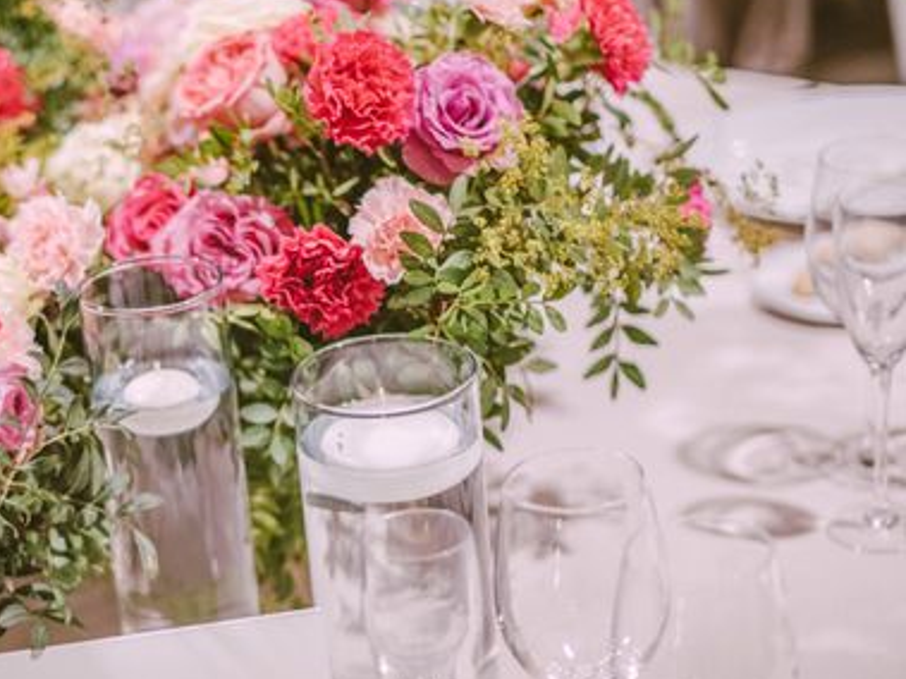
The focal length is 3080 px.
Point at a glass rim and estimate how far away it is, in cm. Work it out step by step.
Pixel: (383, 414)
Edge pixels: (290, 383), (481, 369)
Size in pixels = sqrt((481 - 290)^2 + (383 - 369)^2) = 192 px
Real size ≈ 9.1 cm
Depth = focal length * real size / size in pixels = 3080 * 9.1 / 192 = 146.0 cm
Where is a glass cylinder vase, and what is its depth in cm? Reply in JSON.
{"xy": [388, 467], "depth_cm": 143.1}
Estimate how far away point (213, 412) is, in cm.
150.6
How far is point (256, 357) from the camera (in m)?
1.555
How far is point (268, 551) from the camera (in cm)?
158.9
